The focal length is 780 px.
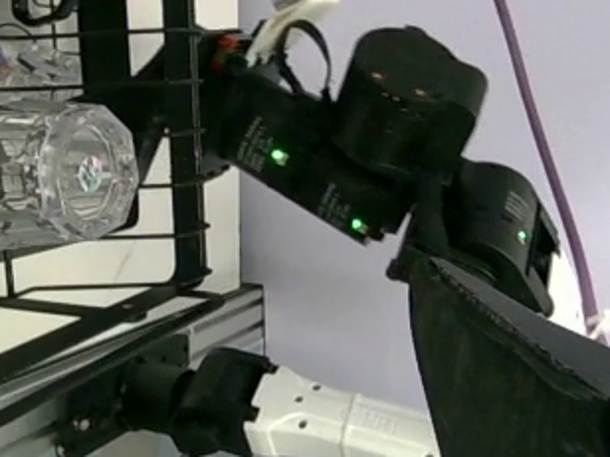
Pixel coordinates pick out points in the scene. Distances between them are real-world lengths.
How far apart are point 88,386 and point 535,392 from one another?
24.57 inches

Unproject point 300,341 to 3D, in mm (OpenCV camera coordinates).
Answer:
(-8, 141, 994)

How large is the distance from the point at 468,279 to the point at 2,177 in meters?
0.18

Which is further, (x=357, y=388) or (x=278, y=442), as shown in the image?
(x=357, y=388)

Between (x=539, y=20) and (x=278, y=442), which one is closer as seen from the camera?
(x=278, y=442)

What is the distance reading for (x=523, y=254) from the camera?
1.401 ft

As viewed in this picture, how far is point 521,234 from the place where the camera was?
43.4 cm

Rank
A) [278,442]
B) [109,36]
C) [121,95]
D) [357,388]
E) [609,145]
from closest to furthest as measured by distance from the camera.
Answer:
[121,95]
[109,36]
[278,442]
[609,145]
[357,388]

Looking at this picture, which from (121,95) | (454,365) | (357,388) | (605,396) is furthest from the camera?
(357,388)

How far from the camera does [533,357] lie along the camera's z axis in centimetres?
9.7

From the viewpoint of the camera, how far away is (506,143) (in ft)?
2.83

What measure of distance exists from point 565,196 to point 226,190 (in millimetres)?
376

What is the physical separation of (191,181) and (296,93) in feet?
0.37

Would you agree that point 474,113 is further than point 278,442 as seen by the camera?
No

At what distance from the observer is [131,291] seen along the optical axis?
0.74m

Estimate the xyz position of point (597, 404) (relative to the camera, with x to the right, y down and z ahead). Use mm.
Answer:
(29, 18, 83)

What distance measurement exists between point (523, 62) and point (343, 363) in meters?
0.41

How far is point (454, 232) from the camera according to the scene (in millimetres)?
423

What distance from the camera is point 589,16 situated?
817 millimetres

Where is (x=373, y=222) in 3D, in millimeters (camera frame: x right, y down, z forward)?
(37, -4, 439)

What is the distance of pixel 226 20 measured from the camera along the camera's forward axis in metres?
0.89

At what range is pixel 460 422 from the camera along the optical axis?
123mm

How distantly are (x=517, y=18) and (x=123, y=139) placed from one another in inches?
26.13
